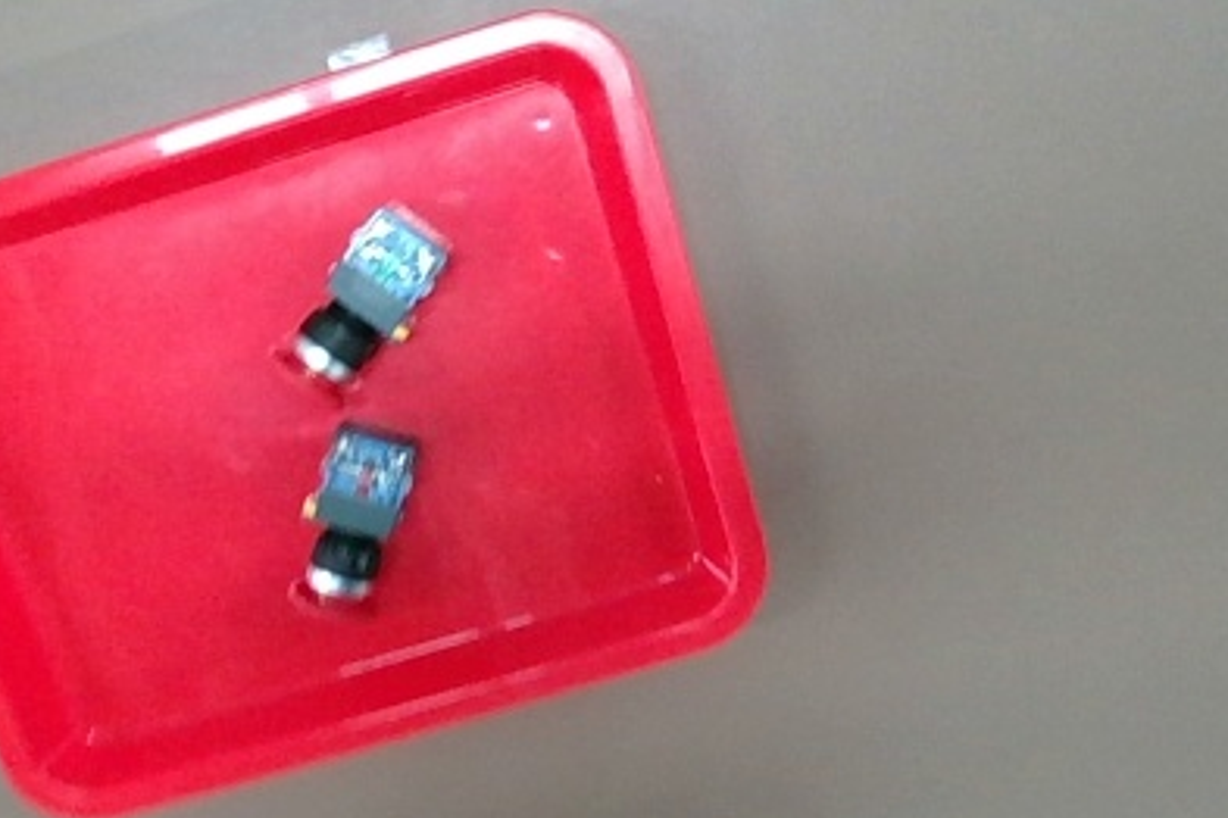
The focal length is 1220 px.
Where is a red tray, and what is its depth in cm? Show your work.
Location: (54, 341)
Opposite edges: (200, 121), (390, 736)
Size in the image = √((390 − 200)² + (736 − 121)²) = 644 px
Actual size ≈ 26.1 cm
Depth = focal length × actual size / size in the image = 1220 × 26.1 / 644 = 49.4 cm
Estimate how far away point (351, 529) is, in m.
0.484
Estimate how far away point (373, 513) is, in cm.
48.3
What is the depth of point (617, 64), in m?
0.455
